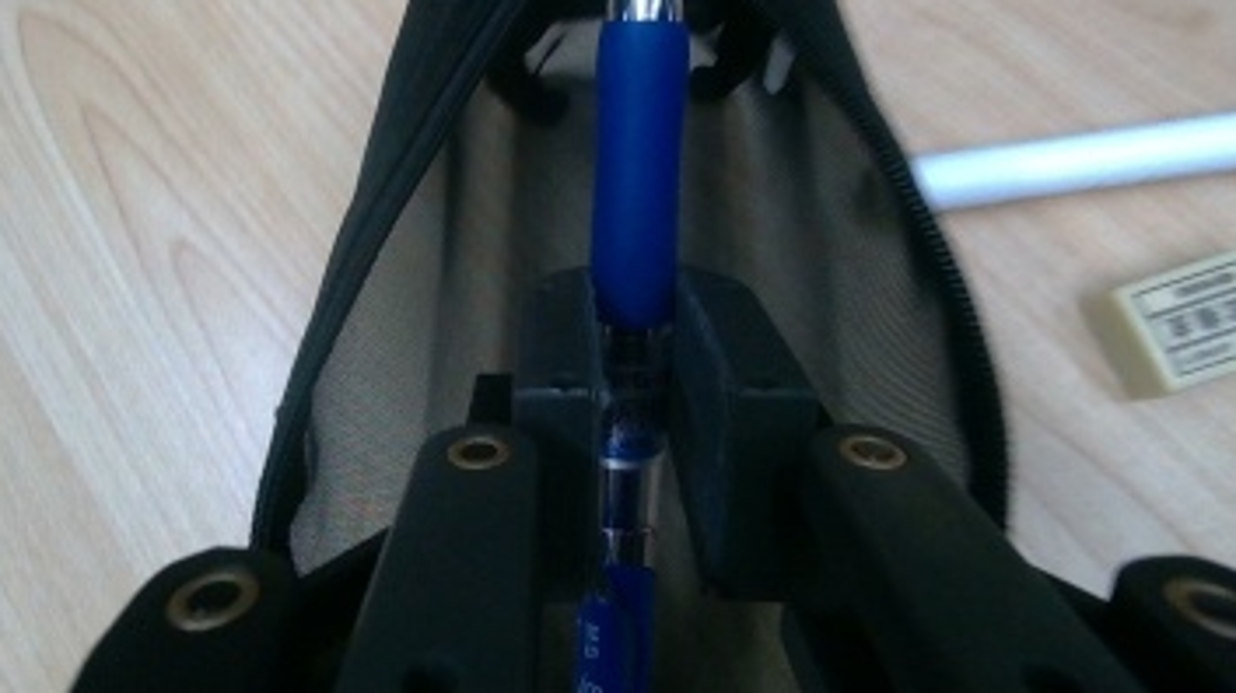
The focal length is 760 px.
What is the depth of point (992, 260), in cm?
16.7
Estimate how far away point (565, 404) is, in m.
0.08
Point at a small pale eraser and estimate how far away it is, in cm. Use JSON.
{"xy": [1199, 323], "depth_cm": 14.8}
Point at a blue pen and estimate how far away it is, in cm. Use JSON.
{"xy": [646, 43], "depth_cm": 9.7}
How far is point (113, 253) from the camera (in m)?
0.19
